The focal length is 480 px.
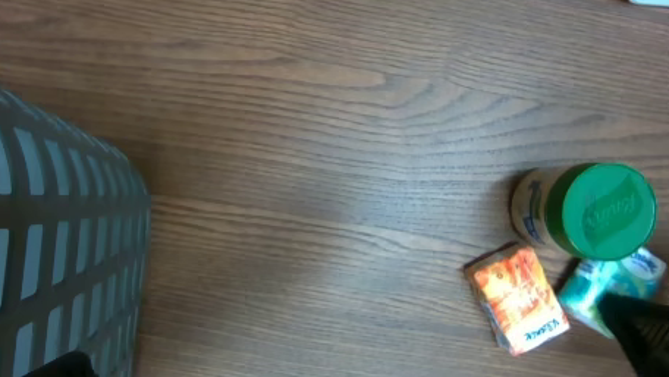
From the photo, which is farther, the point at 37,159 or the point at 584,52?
the point at 584,52

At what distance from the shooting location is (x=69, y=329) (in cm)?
20.7

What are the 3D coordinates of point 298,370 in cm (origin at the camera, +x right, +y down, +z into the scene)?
(-2.9, 14.9, 38.3)

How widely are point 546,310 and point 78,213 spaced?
1.065 ft

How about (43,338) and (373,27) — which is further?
(373,27)

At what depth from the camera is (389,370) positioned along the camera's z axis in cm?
38.6

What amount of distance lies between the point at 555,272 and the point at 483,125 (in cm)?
13.7

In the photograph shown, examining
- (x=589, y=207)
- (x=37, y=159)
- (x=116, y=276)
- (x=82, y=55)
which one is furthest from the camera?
(x=82, y=55)

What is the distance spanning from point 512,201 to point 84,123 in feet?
1.13

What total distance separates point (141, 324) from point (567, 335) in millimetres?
352

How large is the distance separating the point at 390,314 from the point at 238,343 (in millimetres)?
126

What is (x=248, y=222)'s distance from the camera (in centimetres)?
38.1

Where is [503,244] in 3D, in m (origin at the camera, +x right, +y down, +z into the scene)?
(0.140, 0.046, 0.390)

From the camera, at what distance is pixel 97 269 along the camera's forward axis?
0.24 metres

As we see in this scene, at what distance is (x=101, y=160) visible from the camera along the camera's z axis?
25.7cm

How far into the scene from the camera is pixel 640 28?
15.56 inches

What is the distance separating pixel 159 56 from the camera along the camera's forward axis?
14.89 inches

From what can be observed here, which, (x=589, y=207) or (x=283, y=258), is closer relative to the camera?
(x=589, y=207)

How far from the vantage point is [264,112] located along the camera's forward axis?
0.38 m

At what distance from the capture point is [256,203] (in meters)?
0.38

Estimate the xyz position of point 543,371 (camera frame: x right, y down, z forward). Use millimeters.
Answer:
(177, 155, 392)

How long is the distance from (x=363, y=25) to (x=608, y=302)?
29.0 cm

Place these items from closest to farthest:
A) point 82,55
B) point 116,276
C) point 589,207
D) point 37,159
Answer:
point 37,159 → point 116,276 → point 589,207 → point 82,55
